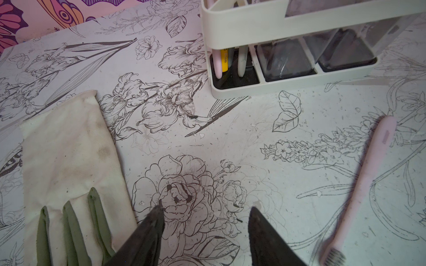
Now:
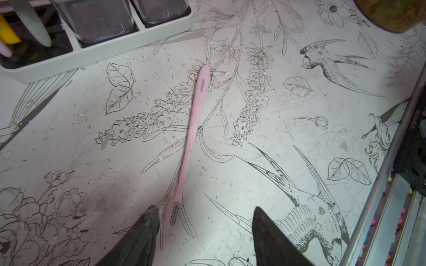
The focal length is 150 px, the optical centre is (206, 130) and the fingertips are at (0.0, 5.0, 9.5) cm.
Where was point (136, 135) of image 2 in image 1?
[296, 159]
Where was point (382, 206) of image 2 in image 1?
out of view
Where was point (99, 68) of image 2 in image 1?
[273, 93]
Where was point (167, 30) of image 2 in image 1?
[345, 75]
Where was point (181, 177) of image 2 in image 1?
[345, 226]
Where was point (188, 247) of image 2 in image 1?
out of view
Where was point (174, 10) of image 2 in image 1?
[358, 59]
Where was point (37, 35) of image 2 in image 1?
[240, 69]
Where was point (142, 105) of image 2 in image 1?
[306, 134]
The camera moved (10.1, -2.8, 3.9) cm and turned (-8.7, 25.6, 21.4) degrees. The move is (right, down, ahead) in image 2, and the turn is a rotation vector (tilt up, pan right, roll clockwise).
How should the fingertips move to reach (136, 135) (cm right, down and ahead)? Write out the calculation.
Match in image 1: (296, 159)
Lens distortion: small
With the camera's turn undone = (296, 159) rotated by (8.7, -25.6, -21.4) degrees = (221, 115)
Parallax in x = 221 - 136 = 85 px
Pixels from centre = 221 - 206 = 15 px
Depth = (focal length * move right - pixels from centre * move ahead) / parallax = (150 * 10.1 - 15 * 3.9) / 85 = (1515 - 58.5) / 85 = 1456.5 / 85 = 17.1 cm
Right of the camera = (x - centre x) * depth / focal length = (136 - 206) * 17.1 / 150 = -8.0 cm
Down from the camera = (y - centre y) * depth / focal length = (135 - 130) * 17.1 / 150 = 0.6 cm
From the fingertips = (right, down, depth) - fingertips = (-8.0, 0.6, 17.1) - (0.0, 5.0, 9.5) = (-8.0, -4.4, 7.6) cm
Between the fingers? no
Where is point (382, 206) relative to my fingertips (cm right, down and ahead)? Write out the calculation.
Match in image 1: out of view, so can't triangulate
Depth ≈ 19.3 cm
Right of the camera ≈ 22.9 cm
Down from the camera ≈ 9.2 cm
From the fingertips = (right, down, depth) - fingertips = (22.9, 9.2, 19.3) - (0.0, 5.0, 9.5) = (22.9, 4.2, 9.8) cm
Between the fingers? no
